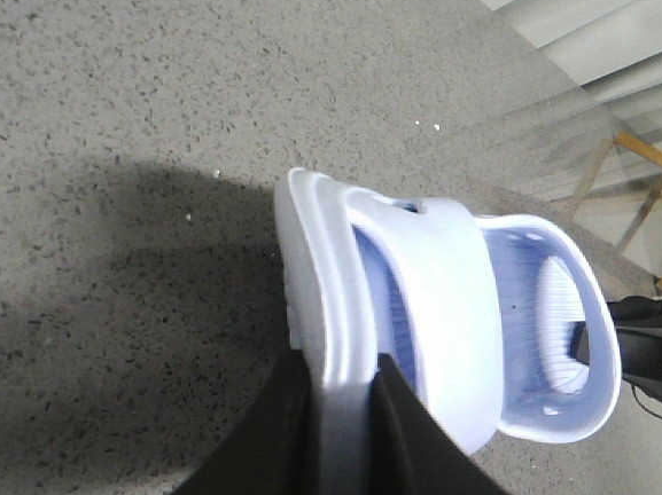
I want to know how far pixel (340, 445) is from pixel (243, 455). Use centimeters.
About 2.2 centimeters.
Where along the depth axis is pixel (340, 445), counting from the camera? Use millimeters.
About 94 millimeters.
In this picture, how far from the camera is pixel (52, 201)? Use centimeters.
About 17.6 centimeters.
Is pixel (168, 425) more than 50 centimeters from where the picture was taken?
No.
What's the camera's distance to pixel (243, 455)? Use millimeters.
About 77 millimeters.
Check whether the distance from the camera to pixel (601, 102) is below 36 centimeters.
No.
